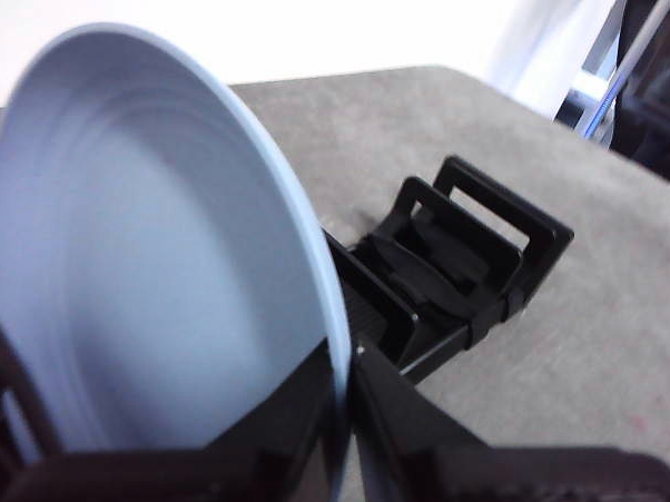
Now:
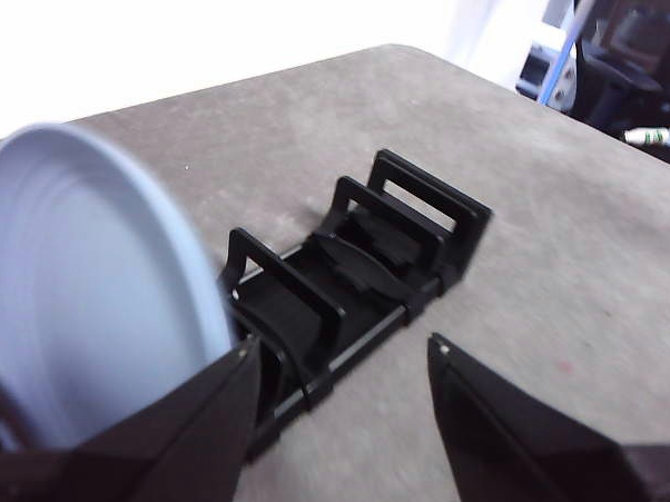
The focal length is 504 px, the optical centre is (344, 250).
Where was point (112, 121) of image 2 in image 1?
hidden
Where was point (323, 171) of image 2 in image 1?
[366, 179]
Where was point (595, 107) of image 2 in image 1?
[634, 155]
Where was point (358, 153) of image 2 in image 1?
[404, 164]
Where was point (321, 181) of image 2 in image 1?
[363, 188]
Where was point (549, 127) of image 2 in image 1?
[600, 164]
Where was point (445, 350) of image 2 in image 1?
on the gripper
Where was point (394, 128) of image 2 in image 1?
[441, 145]
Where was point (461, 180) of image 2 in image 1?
hidden
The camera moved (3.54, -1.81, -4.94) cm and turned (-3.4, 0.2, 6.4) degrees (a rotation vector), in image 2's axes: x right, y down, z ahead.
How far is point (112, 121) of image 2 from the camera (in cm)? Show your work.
In image 1: hidden, so can't triangulate
Depth by eye ≈ 57.3 cm
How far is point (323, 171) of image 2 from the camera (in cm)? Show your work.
In image 1: (366, 179)
Lens distortion: small
Corrected for the turn = (366, 179) rotated by (3.4, -0.2, -6.4) degrees = (355, 146)
Parallax in x = 355 - 323 = 32 px
Pixels from centre = 355 - 344 = 11 px
Depth = (focal length × move right - pixels from centre × move ahead) / parallax = (504 × 3.54 - 11 × (-4.94)) / 32 = (1784.16 - (-54.34)) / 32 = 1838.5 / 32 = 57.5 cm
